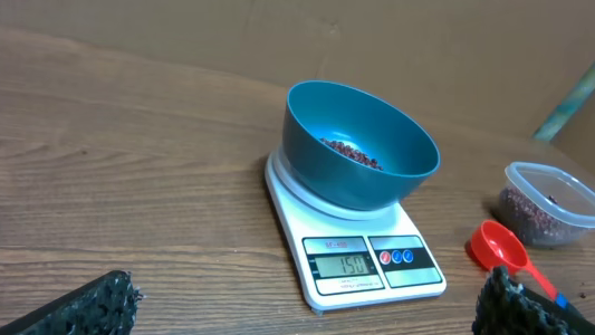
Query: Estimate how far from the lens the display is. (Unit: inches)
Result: Approximately 12.6 inches
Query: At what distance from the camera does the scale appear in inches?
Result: Approximately 13.1 inches
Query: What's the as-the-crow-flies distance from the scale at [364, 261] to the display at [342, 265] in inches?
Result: Approximately 1.0 inches
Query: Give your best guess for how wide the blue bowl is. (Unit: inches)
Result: Approximately 5.3 inches
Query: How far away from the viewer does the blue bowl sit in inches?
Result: Approximately 17.4 inches
